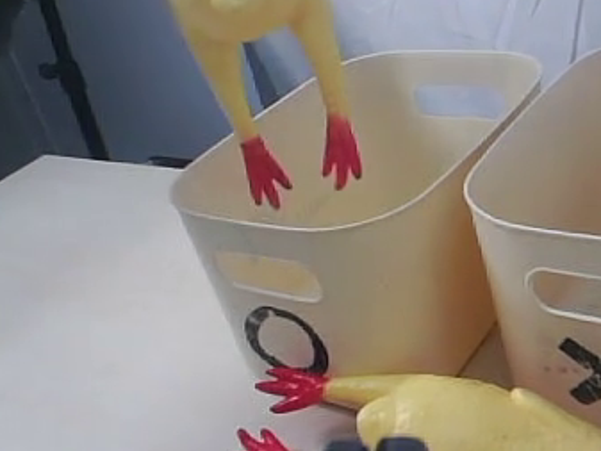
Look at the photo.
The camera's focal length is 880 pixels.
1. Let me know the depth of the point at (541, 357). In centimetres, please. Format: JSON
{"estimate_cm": 44.4}
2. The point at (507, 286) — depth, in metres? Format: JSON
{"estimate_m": 0.430}
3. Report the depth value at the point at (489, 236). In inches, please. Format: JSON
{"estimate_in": 16.6}
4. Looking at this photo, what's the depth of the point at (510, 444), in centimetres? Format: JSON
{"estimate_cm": 38.8}
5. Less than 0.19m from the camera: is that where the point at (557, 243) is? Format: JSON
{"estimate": false}
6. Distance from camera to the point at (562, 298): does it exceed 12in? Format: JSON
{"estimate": true}
